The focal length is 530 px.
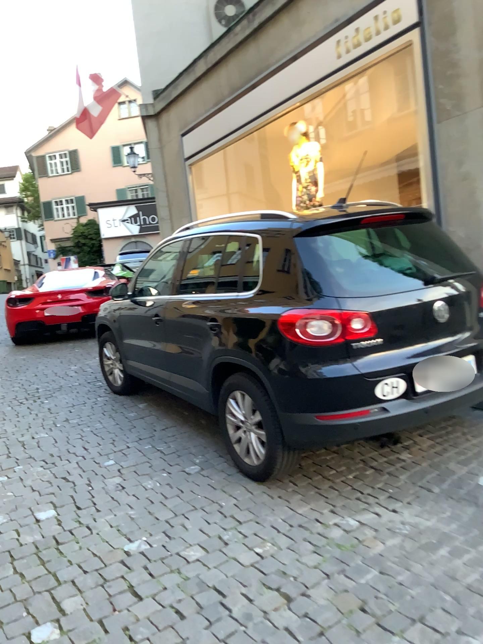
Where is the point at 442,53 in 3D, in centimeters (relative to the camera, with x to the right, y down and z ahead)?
(151, -196, 399)

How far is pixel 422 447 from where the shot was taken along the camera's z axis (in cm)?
357

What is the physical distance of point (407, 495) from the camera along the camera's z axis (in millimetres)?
2957

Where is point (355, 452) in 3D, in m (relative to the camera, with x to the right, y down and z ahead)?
(0.76, 0.92, 3.55)

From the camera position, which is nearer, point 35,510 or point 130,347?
point 35,510

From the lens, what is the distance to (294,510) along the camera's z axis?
2871 mm

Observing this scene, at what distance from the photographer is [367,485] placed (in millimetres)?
3098

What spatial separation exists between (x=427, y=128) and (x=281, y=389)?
259 centimetres

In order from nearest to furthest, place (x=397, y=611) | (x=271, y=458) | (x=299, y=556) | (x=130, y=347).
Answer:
(x=397, y=611)
(x=299, y=556)
(x=271, y=458)
(x=130, y=347)

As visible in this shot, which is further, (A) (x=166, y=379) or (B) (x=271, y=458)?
(A) (x=166, y=379)

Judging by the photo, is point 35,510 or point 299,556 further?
point 35,510

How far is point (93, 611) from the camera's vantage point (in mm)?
2141

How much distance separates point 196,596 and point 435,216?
3363 millimetres

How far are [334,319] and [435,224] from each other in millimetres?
1959

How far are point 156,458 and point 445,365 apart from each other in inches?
80.2

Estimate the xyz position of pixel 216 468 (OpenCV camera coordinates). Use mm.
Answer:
(-158, 1006, 3510)

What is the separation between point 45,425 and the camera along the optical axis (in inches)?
181

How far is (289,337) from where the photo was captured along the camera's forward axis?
9.41ft

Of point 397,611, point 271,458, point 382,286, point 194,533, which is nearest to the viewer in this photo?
point 397,611

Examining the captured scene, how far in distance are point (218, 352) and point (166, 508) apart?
1.00 meters

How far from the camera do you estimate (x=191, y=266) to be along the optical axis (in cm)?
403

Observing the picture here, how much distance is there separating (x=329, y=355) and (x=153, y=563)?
1.34 m

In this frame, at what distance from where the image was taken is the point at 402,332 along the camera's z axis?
9.57 ft
